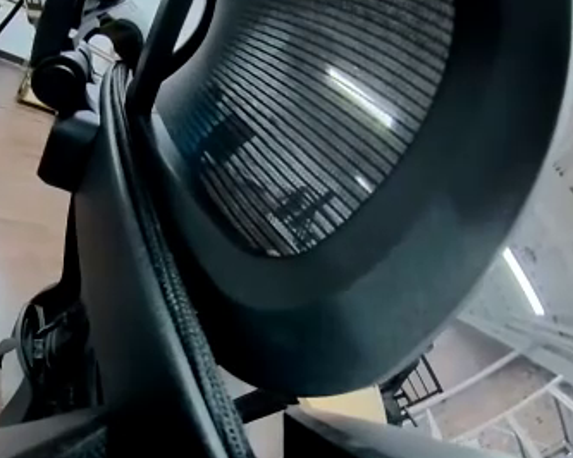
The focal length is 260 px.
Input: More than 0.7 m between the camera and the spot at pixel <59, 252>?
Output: yes
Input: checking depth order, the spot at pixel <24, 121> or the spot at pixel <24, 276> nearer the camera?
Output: spot at pixel <24, 276>
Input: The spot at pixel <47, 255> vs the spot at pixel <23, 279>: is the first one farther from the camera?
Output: yes
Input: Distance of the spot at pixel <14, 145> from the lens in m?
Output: 1.158
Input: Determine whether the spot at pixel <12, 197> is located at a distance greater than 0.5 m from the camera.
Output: yes
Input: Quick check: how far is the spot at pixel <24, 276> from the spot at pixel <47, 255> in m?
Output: 0.183
